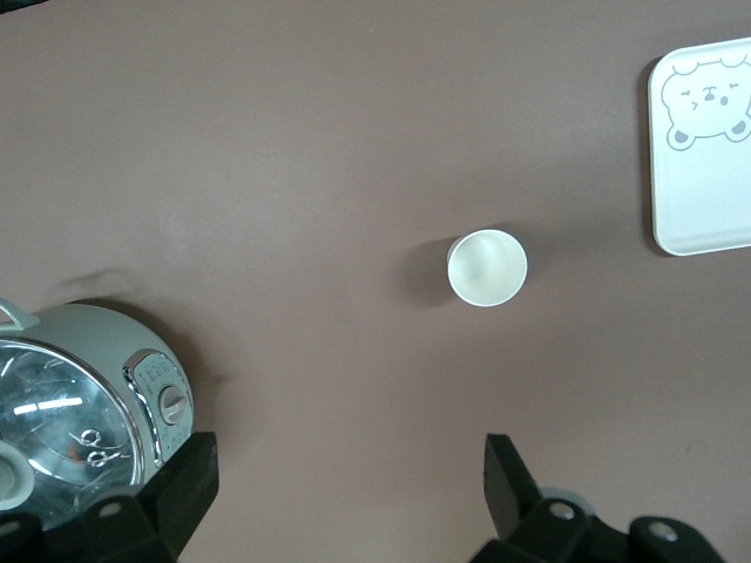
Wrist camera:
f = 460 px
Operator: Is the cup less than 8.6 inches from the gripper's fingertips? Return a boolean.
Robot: false
